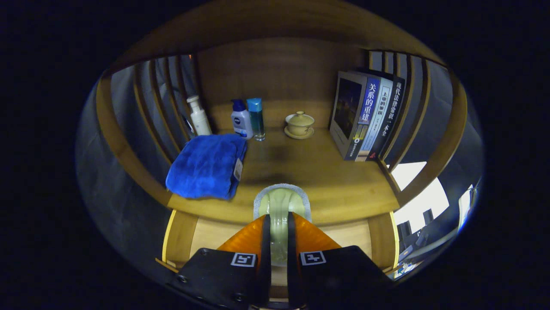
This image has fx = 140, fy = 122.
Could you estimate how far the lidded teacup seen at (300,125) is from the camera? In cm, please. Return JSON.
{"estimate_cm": 37.1}
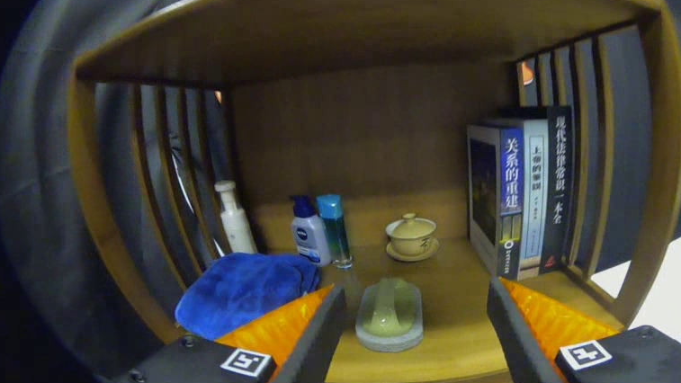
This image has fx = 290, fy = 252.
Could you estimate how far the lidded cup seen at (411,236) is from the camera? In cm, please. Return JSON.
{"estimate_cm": 44.6}
